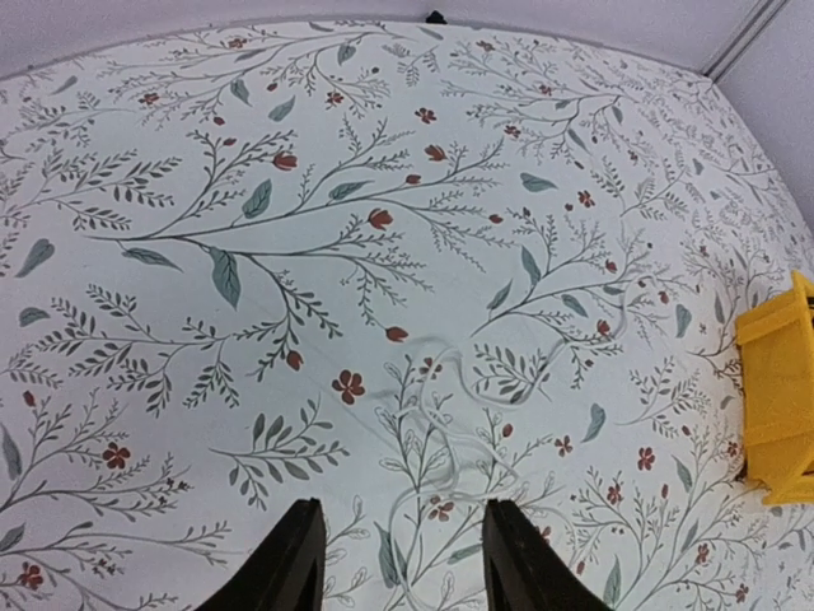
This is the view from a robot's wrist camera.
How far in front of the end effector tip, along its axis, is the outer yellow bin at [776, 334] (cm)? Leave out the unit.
16.3
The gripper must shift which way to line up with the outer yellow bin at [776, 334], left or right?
right
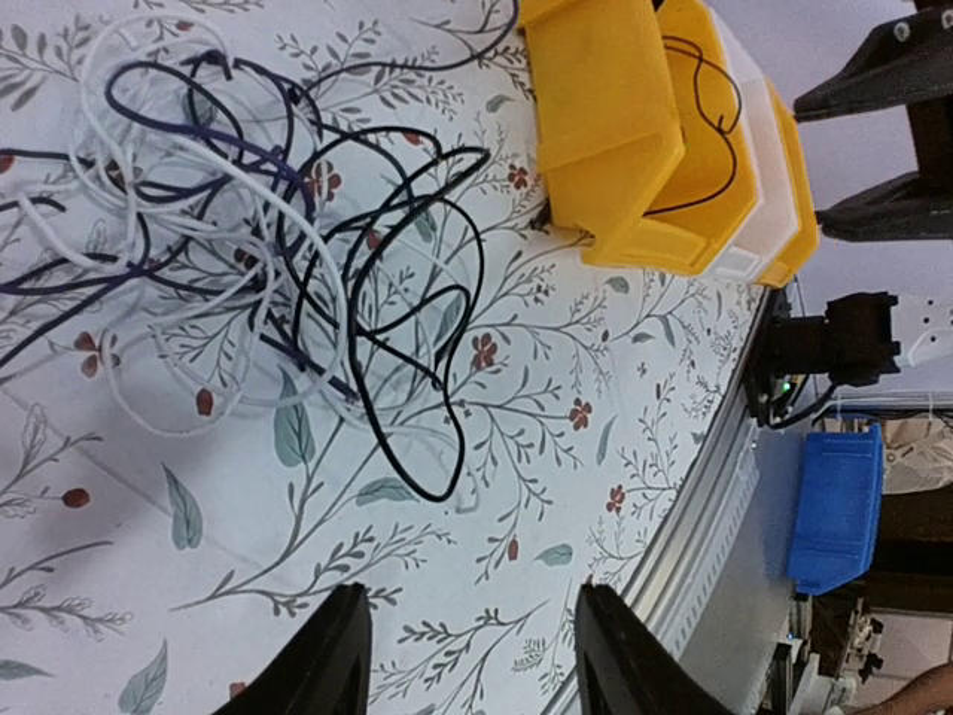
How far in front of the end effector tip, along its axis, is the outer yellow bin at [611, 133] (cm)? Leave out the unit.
16.2
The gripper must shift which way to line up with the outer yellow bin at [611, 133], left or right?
right
